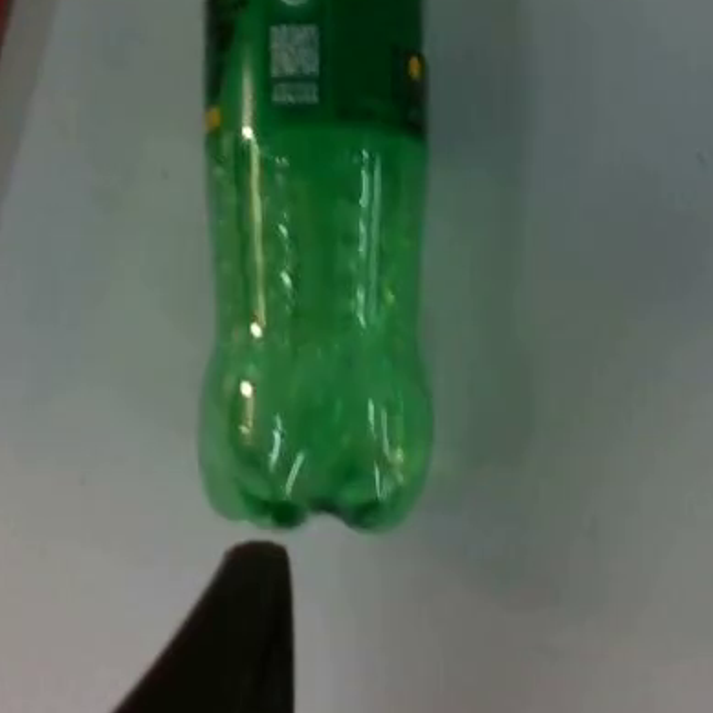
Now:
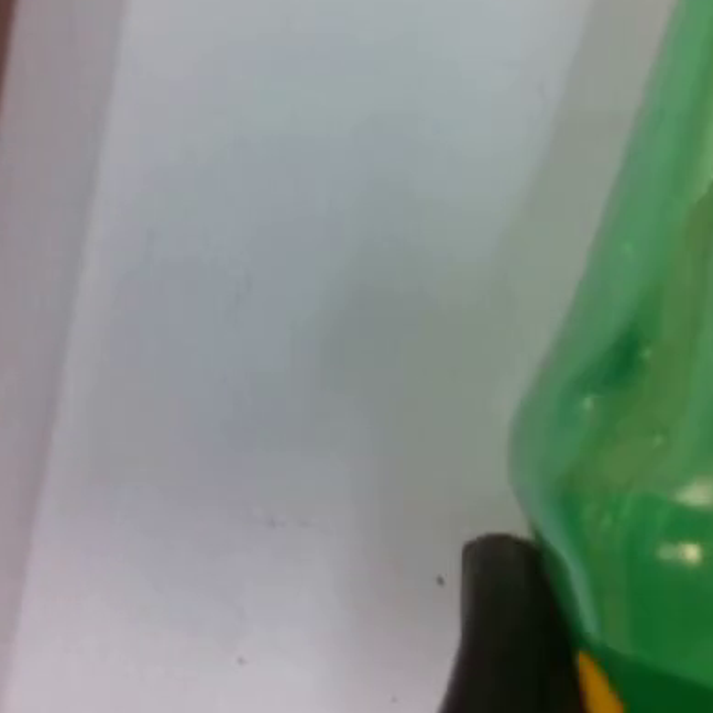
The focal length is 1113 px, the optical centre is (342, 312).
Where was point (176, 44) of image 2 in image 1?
out of view
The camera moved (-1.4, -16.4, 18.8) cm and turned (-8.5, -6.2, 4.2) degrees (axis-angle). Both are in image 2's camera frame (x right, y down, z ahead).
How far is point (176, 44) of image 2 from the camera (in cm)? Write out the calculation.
In image 1: out of view, so can't triangulate
Depth ≈ 12.9 cm
